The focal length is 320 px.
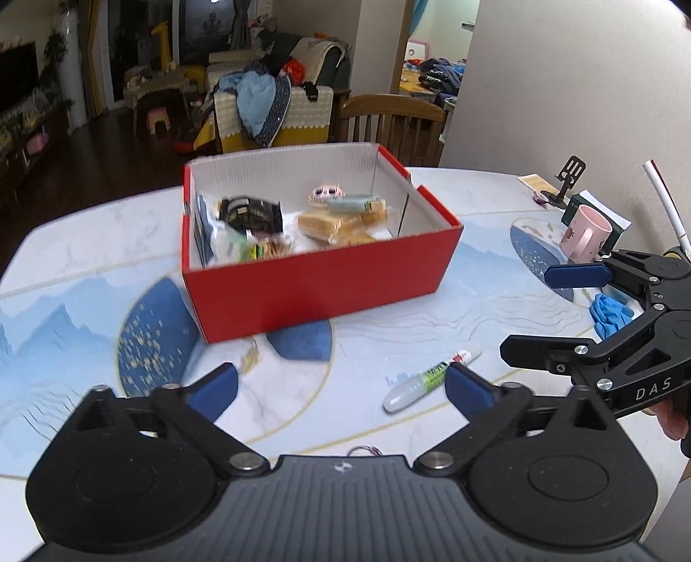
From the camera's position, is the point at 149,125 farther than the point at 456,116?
Yes

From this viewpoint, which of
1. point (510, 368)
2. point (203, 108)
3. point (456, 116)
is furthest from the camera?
point (203, 108)

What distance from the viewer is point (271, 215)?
14.15 inches

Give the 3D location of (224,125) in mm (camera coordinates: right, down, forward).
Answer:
(-660, -907, 1557)

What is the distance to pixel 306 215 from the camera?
42.1cm

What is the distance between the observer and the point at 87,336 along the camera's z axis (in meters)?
0.290

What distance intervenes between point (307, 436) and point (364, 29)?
82.21 inches

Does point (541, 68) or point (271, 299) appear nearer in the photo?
point (271, 299)

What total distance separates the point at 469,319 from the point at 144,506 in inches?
15.10

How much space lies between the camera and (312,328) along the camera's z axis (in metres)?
0.341

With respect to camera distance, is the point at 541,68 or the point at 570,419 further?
the point at 541,68

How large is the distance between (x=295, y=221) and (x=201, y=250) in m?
0.155

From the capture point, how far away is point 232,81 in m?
1.632

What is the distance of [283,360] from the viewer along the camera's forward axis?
0.312m

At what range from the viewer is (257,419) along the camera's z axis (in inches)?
10.48

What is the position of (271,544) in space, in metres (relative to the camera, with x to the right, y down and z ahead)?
(-0.011, 0.040, 0.038)

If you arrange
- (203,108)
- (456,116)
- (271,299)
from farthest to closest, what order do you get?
(203,108), (456,116), (271,299)

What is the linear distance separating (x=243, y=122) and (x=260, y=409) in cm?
163.8

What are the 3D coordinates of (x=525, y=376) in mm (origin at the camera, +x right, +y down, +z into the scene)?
(211, 102, 321)

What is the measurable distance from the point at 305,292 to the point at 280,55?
2.277 m

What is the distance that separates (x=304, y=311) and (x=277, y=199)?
0.200 m

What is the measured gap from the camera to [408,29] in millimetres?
1536

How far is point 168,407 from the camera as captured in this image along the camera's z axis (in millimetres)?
73
